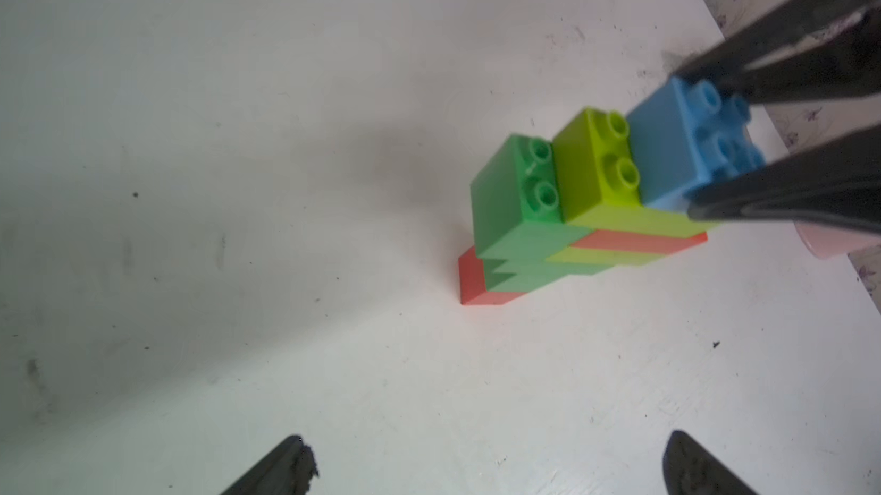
required lateral move for the small blue lego brick	Right
the green block at <520, 230> separation from fingertips	6.6 cm
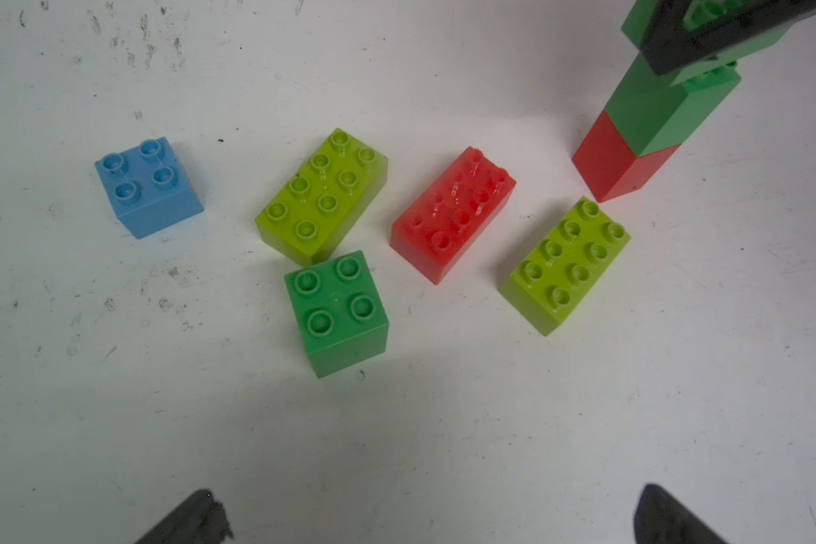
required lateral move for the small blue brick at <143, 177>	Left
the green square brick at <334, 294> separation from fingertips	8.5 cm
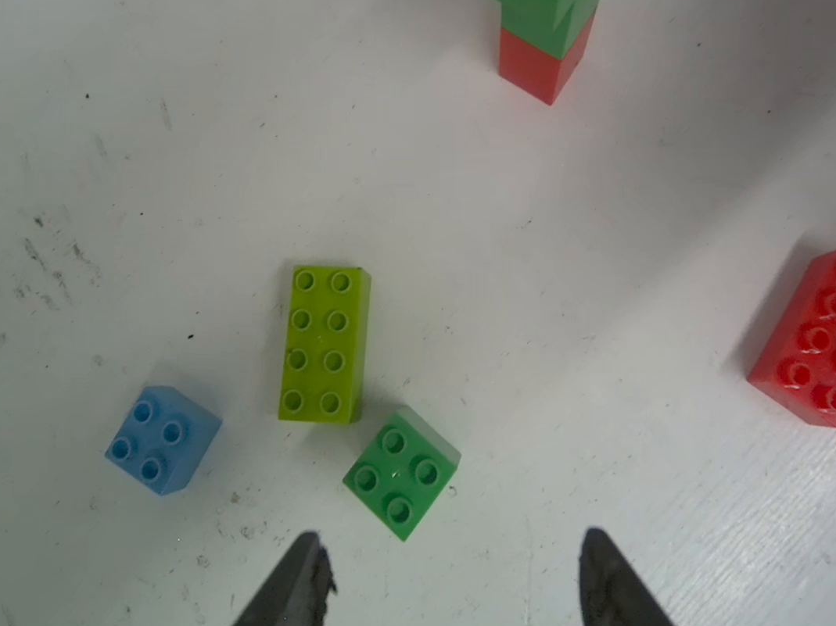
required lateral move for the green square at <331, 294>	Left
the blue square at <164, 437> separation from fingertips	17.8 cm
